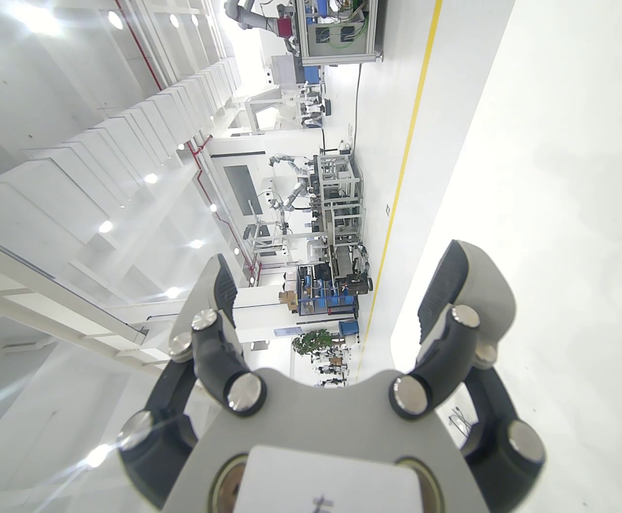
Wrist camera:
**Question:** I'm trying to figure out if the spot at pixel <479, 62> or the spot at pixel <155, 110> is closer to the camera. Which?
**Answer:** The spot at pixel <479, 62>

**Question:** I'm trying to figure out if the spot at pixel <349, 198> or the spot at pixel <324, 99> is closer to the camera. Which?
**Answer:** The spot at pixel <349, 198>

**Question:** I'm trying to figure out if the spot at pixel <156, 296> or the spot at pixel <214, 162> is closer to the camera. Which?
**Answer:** The spot at pixel <156, 296>

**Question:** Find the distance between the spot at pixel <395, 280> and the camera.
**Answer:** 2.77 meters

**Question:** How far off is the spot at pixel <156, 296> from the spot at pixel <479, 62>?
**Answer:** 7.21 meters

